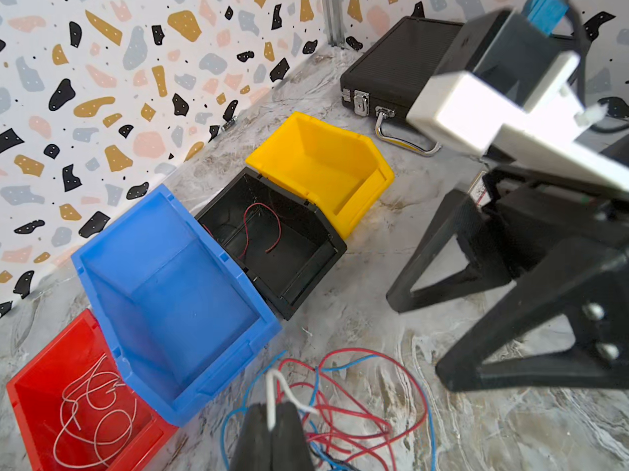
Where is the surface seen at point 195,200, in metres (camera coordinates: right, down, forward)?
(-0.215, -0.058, 0.572)

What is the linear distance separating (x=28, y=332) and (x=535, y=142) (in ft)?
2.14

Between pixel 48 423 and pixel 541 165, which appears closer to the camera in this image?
pixel 541 165

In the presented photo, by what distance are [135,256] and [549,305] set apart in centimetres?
46.4

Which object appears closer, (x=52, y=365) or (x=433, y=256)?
(x=433, y=256)

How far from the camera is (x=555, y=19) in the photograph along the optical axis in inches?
5.89

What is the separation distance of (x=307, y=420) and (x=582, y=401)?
26.2 cm

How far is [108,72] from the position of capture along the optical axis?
0.49 metres

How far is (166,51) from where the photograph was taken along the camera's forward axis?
0.54 m

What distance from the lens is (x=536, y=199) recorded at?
183 millimetres

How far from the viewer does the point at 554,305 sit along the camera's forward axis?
14.7 centimetres

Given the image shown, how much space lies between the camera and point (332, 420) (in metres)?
0.36

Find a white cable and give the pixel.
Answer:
[271,386]

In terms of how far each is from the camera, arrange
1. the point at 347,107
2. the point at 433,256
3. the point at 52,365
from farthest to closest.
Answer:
the point at 347,107, the point at 52,365, the point at 433,256

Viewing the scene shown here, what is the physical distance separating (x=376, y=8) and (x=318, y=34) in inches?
5.40

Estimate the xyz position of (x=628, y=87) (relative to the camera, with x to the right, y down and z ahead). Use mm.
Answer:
(444, -201, 543)

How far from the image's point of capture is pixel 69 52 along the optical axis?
43.9 centimetres

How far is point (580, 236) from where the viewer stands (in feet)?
0.50
